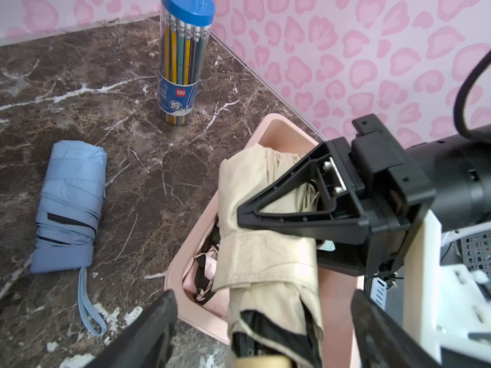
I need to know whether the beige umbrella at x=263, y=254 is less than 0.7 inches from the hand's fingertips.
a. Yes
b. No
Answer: b. No
